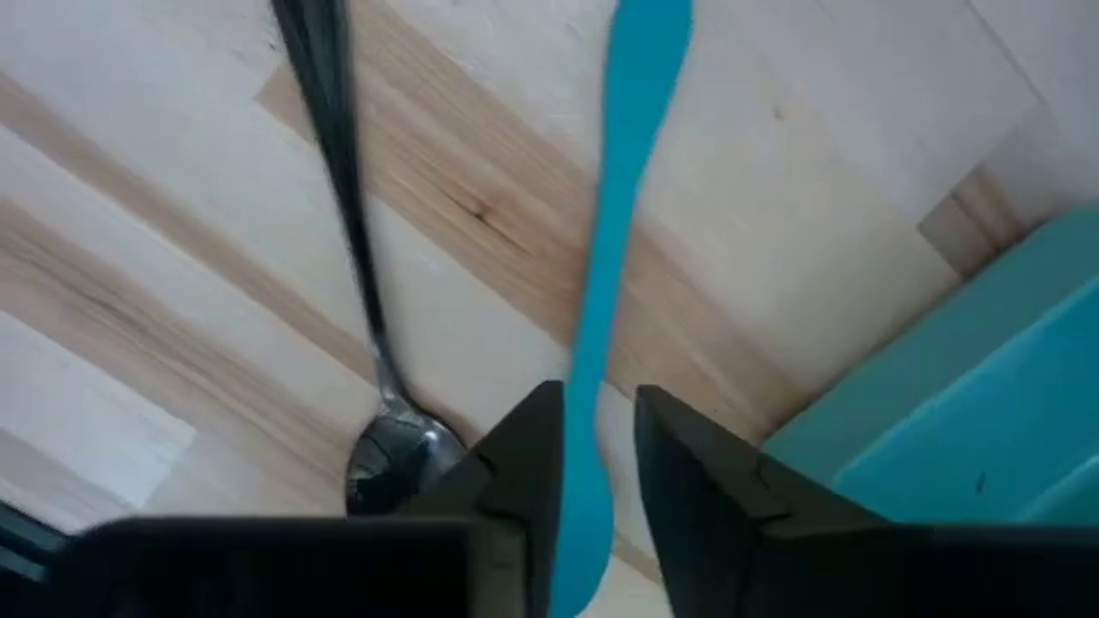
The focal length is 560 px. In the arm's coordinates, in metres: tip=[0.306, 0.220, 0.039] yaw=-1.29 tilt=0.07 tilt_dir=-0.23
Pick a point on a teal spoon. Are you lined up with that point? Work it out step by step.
Teal spoon: pixel (605, 258)
Going straight down, the gripper lands at: (582, 326)
Offset right in the picture ≈ 0.006 m
Offset up in the picture ≈ 0.019 m
Picture right, in the arm's axes = (cos(yaw), sin(yaw)) = (cos(-1.29), sin(-1.29)) = (0.277, -0.961)
Picture up, in the arm's axes = (-sin(yaw), cos(yaw)) = (0.961, 0.277)
Move = offset right · picture right + offset up · picture up = 0.006 · (0.277, -0.961) + 0.019 · (0.961, 0.277) = (0.020, -0.001) m
Goal = tip + move = (0.306, 0.220) + (0.020, -0.001) = (0.326, 0.219) m
Distance to move = √(0.020² + (-0.001)²) = 0.02002 m
Lined up (within 0.02 m)? 0.02002 ≥ 0.02, so no
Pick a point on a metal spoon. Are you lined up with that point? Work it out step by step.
Metal spoon: pixel (352, 242)
Going straight down, the gripper lands at: (582, 326)
Offset right in the picture ≈ -0.061 m
Offset up in the picture ≈ 0.024 m
Picture right, in the arm's axes = (cos(yaw), sin(yaw)) = (cos(-1.29), sin(-1.29)) = (0.277, -0.961)
Picture up, in the arm's axes = (-sin(yaw), cos(yaw)) = (0.961, 0.277)
Move = offset right · picture right + offset up · picture up = -0.061 · (0.277, -0.961) + 0.024 · (0.961, 0.277) = (0.006, 0.065) m
Goal = tip + move = (0.306, 0.220) + (0.006, 0.065) = (0.312, 0.285) m
Distance to move = √(0.006² + 0.065²) = 0.065 m
Lined up (within 0.02 m)? 0.065 ≥ 0.02, so no
